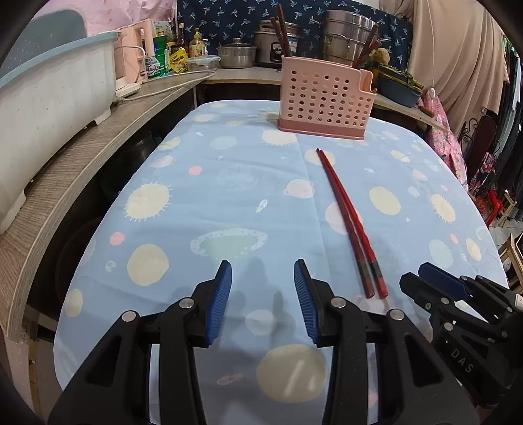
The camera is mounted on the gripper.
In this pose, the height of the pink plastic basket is 0.135 m.
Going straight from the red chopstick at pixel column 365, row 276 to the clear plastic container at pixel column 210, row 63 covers 0.878 m.
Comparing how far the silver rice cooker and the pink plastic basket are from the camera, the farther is the silver rice cooker.
